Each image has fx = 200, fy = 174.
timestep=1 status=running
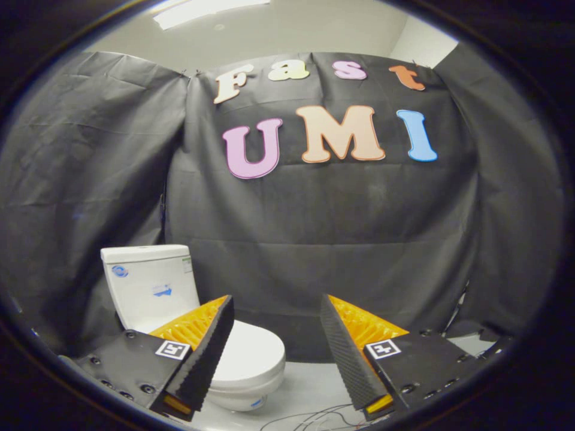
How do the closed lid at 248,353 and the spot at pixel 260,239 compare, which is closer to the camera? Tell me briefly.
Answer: The closed lid at 248,353 is nearer.
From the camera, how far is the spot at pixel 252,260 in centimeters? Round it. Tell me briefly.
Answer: That's 79 centimetres.
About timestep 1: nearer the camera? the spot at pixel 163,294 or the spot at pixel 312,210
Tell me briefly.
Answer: the spot at pixel 163,294
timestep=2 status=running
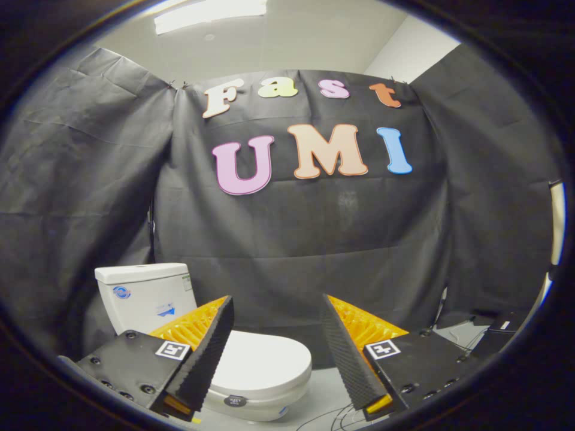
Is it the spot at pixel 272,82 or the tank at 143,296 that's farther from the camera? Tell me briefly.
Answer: The spot at pixel 272,82 is farther.
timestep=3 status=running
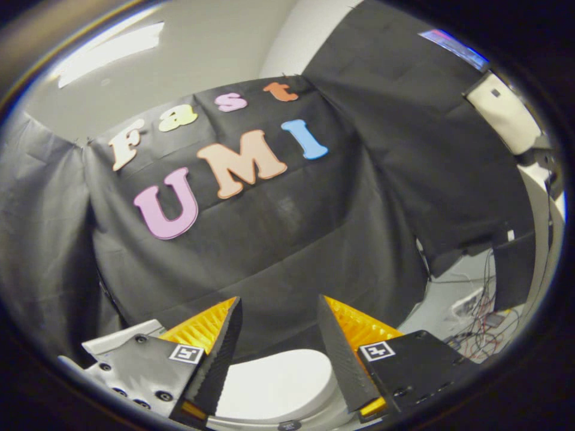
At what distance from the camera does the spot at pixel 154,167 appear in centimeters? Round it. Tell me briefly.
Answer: Maybe 74 centimetres.
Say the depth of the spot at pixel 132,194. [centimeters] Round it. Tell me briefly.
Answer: Somewhere near 70 centimetres.
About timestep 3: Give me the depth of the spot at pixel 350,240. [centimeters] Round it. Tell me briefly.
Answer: The camera is 83 centimetres from the spot at pixel 350,240.
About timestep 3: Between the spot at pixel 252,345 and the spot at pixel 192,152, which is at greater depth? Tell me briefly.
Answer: That would be the spot at pixel 192,152.
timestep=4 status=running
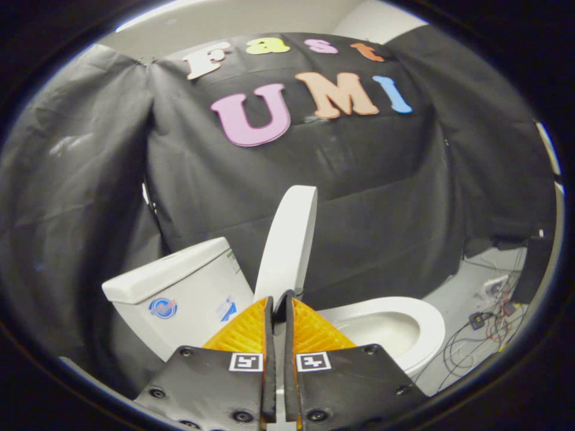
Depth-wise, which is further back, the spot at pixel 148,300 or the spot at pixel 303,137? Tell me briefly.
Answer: Probably the spot at pixel 303,137.
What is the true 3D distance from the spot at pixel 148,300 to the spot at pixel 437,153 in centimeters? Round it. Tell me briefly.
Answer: It's about 128 centimetres.
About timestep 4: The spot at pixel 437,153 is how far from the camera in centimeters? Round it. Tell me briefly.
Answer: About 78 centimetres.
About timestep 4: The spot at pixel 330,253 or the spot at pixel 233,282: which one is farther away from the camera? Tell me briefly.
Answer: Farther: the spot at pixel 330,253
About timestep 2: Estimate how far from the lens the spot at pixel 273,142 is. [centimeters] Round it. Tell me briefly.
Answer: Looks like 83 centimetres.
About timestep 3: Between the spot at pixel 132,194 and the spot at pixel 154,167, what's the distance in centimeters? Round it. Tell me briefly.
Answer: The distance is about 18 centimetres.
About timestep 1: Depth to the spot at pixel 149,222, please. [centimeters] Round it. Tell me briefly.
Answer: About 79 centimetres.
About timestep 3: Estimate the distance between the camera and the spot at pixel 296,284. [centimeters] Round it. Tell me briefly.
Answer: Roughly 73 centimetres from the viewpoint.
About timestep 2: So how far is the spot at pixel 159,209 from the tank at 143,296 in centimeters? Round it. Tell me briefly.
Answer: Just about 55 centimetres.
